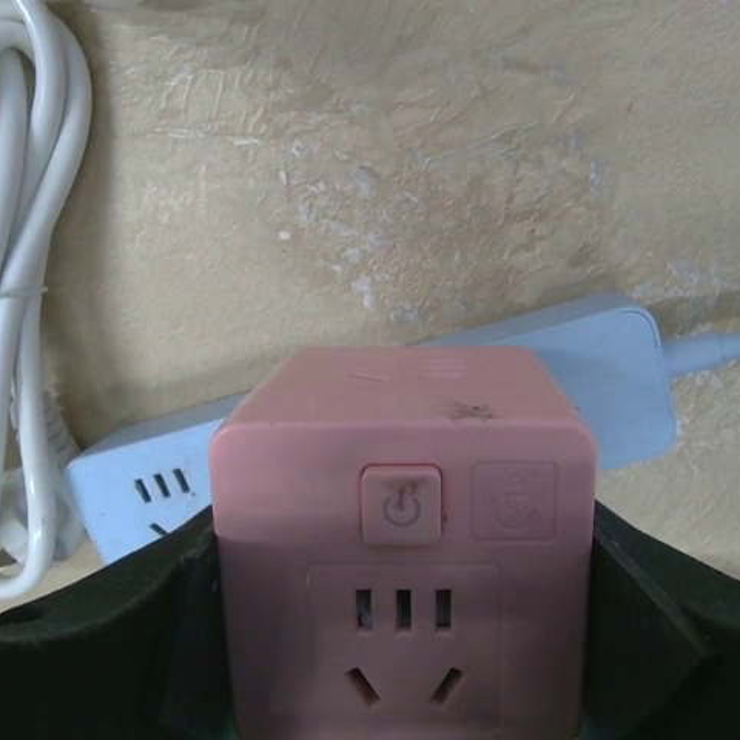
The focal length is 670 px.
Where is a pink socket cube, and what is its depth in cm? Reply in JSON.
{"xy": [403, 455], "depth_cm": 9.7}
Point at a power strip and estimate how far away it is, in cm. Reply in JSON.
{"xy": [139, 477], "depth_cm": 19.3}
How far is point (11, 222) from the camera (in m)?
0.177
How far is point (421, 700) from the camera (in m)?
0.103
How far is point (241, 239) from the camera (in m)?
0.197
